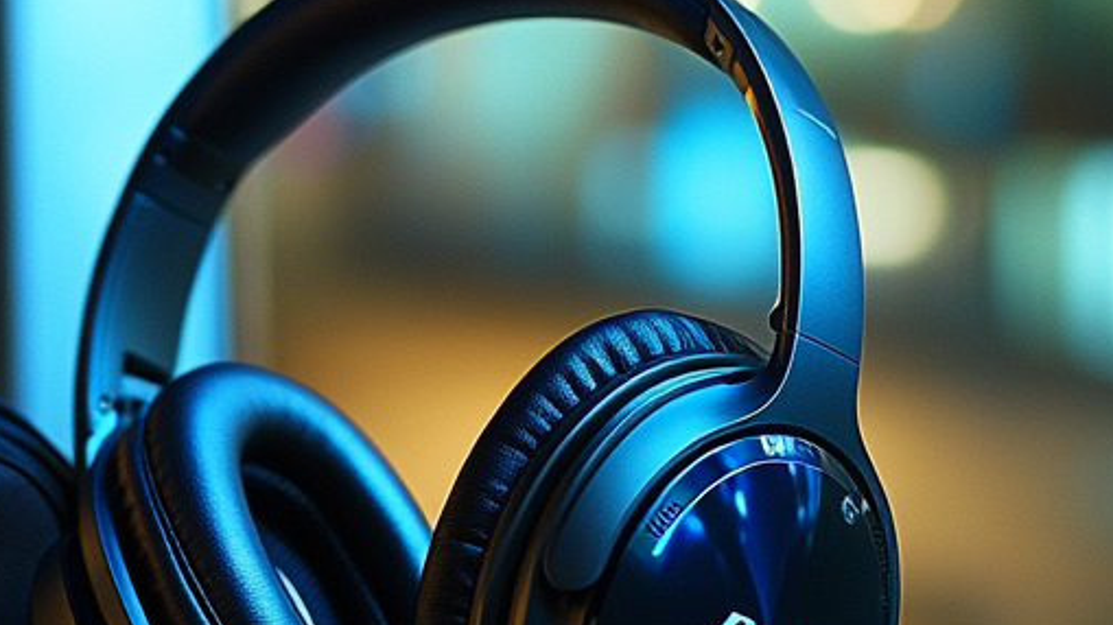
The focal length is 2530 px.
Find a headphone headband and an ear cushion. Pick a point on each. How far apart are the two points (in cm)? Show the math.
Headphone headband: at (414, 14), depth ≈ 55.4 cm
Ear cushion: at (490, 499), depth ≈ 45.4 cm
Gap in the image plane ≈ 9.5 cm
Depth gap = 55.4 − 45.4 = 10.0 cm
Straight-line distance = √(gap in the image plane² + depth gap²) = √(9.5² + 10.0²) = 13.8 cm
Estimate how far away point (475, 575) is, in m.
0.450
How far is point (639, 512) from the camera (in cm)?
44.0
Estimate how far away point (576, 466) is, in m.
0.444
